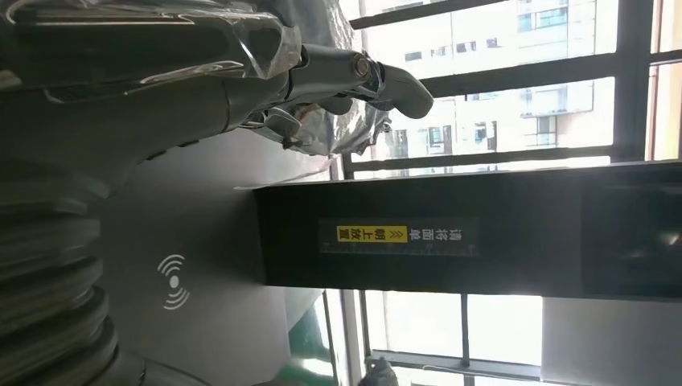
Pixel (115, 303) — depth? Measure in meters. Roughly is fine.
0.27 meters
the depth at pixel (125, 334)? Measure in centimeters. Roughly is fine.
28 centimeters
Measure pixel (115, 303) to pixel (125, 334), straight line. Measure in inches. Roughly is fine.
1 inch
